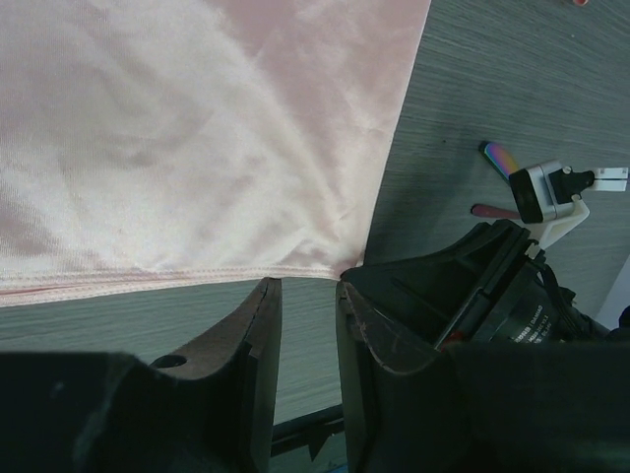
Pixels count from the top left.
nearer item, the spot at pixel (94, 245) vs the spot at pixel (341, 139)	The spot at pixel (94, 245)
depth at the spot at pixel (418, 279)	26.5 centimetres
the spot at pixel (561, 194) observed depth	25.8 centimetres
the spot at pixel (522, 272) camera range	24.4 centimetres
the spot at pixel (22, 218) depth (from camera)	18.4 centimetres
